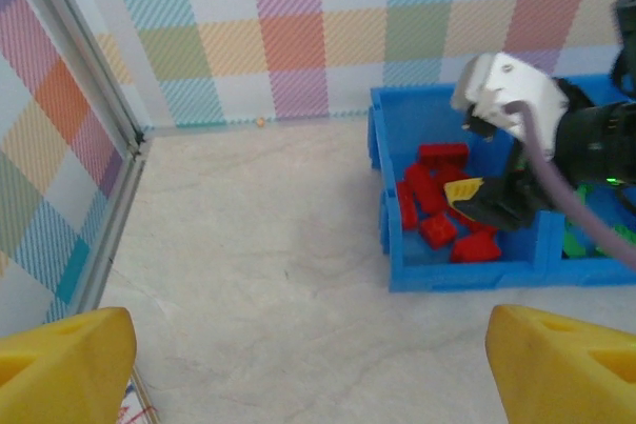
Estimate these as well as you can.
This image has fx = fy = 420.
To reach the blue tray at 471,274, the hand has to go right.
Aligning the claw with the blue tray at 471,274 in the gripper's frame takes 16 cm to the right and 20 cm down.
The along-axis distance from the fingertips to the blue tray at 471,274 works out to 25 cm.
